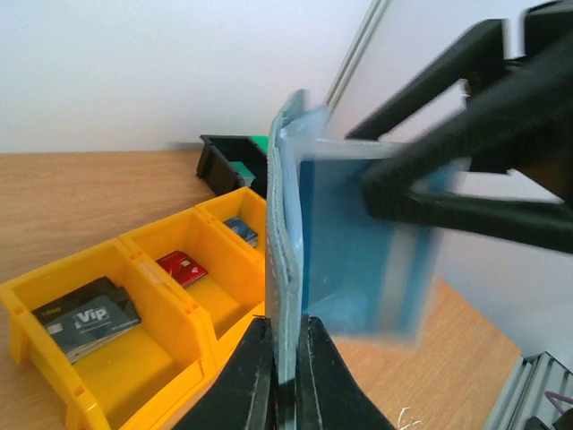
<question>Depth of the surface at (539, 353) from the viewer? Report lengths in centimeters. Answer in JSON.</question>
<answer>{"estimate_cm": 69.8}</answer>
<question>The surface at (390, 179) is less than 20 centimetres from camera, true? Answer in JSON.</question>
<answer>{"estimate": true}</answer>
<question>Which has more distance from the camera: the surface at (50, 191) or the surface at (267, 24)? Answer in JSON.</question>
<answer>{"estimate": "surface at (267, 24)"}</answer>
<question>Could you estimate how far the surface at (333, 214) is from the camera? Report lengths in centimeters. Answer in JSON.</question>
<answer>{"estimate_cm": 13.0}</answer>
<question>Tell me the distance between the surface at (333, 214) and the surface at (267, 24). Report lengths in centimeters. Answer in JSON.</question>
<answer>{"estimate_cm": 65.4}</answer>
<question>dist the surface at (19, 283) to the surface at (22, 311)? Report lengths in centimeters. Answer in JSON.</question>
<answer>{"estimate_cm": 3.0}</answer>
<question>is the camera less than 40 centimetres away from the surface at (22, 311)
Answer in JSON.</question>
<answer>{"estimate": true}</answer>
<question>How far back from the lens is the surface at (19, 283)? Report lengths in centimeters. Answer in JSON.</question>
<answer>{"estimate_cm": 30.6}</answer>
